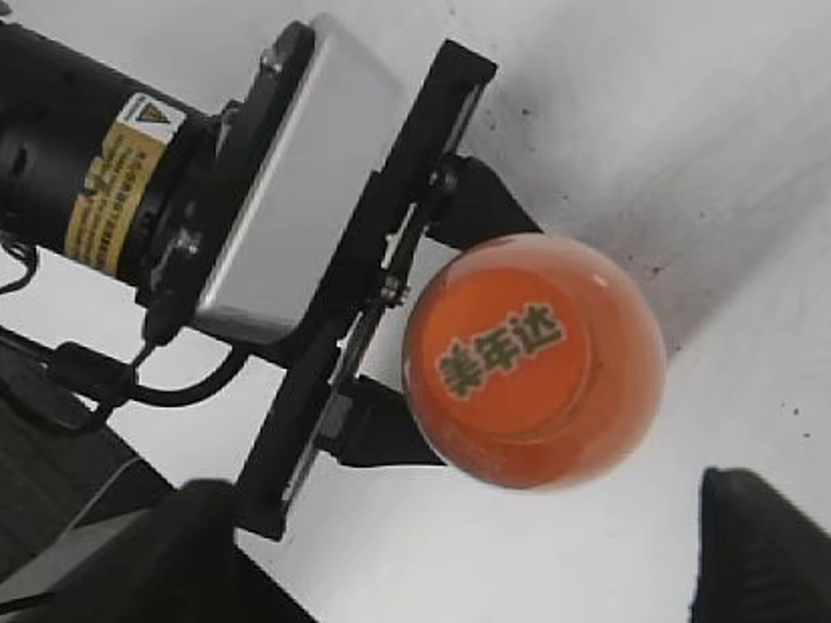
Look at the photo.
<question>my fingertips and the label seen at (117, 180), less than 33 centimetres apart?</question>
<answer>yes</answer>
